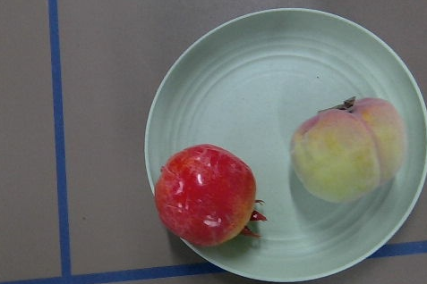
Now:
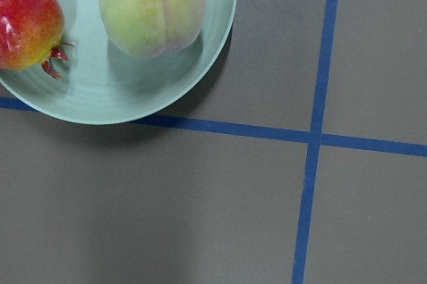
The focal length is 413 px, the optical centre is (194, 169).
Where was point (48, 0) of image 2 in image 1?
[247, 171]
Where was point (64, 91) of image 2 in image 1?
[258, 246]
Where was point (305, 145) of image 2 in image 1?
out of view
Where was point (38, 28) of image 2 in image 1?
[246, 202]
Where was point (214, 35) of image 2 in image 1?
[407, 156]
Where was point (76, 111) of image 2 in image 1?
[283, 266]
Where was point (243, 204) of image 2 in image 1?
out of view
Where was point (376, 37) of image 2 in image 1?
out of view
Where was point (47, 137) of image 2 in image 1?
out of view
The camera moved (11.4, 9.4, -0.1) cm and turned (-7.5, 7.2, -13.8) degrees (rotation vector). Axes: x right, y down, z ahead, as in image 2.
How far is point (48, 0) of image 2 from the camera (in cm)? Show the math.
Match in image 1: (247, 171)
Lens distortion: small
Corrected for the turn = (247, 171) rotated by (7.5, -7.2, 13.8) degrees = (200, 124)
Disparity in x = 200 - 48 = 152 px
Pixels from centre = 200 - 194 = 6 px
Depth = (focal length * move right - pixels from centre * move ahead) / disparity = (413 * 11.4 - 6 * (-0.1)) / 152 = (4708.2 - (-0.6)) / 152 = 4708.8 / 152 = 31.0 cm
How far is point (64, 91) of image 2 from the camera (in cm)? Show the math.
Match in image 1: (258, 246)
Lens distortion: small
Corrected for the turn = (258, 246) rotated by (7.5, -7.2, 13.8) degrees = (192, 198)
Disparity in x = 192 - 64 = 128 px
Pixels from centre = 192 - 194 = -2 px
Depth = (focal length * move right - pixels from centre * move ahead) / disparity = (413 * 11.4 - (-2) * (-0.1)) / 128 = (4708.2 - 0.2) / 128 = 4708 / 128 = 36.8 cm
